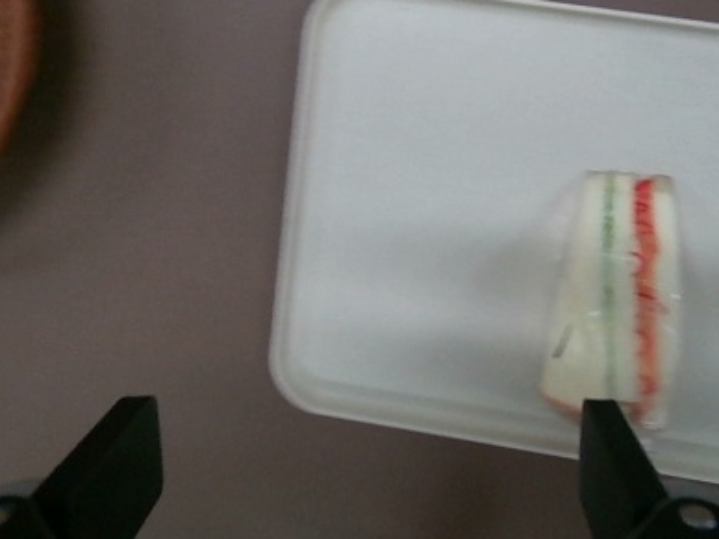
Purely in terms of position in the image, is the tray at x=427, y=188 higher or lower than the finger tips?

higher

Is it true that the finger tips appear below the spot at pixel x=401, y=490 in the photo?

no

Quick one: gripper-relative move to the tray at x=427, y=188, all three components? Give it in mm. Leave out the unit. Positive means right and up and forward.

[+12, +2, +271]

